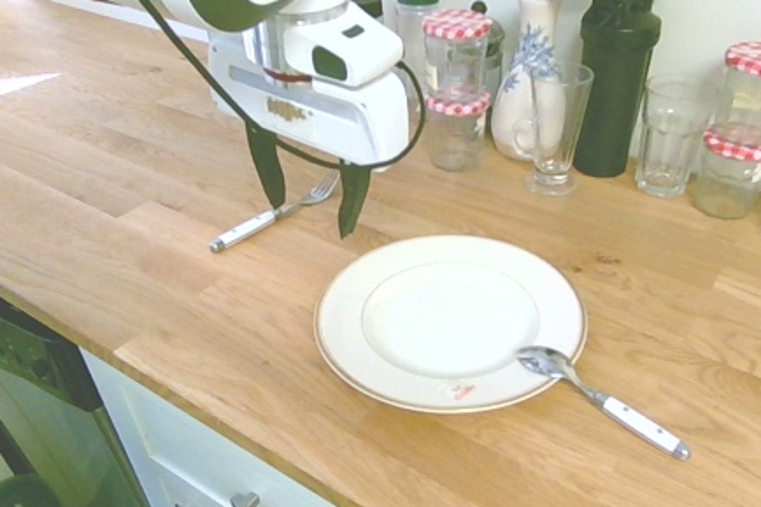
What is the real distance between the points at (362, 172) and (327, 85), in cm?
9.7
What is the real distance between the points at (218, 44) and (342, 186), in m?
0.160
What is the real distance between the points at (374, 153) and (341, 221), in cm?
10.4
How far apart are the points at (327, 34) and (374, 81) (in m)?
0.049
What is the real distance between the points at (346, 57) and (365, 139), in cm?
7.2
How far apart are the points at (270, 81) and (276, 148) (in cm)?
8.2
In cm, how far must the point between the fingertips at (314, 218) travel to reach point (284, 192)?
4.3
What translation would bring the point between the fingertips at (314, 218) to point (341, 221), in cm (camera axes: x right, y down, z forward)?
3.1, 0.7, -3.6
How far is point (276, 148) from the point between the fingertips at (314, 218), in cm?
7.7
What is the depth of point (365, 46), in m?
0.532
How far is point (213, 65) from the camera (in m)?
0.619
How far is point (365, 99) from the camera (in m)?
0.538
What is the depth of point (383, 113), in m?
0.549
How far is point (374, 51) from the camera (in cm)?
53.2
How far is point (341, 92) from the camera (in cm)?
54.4
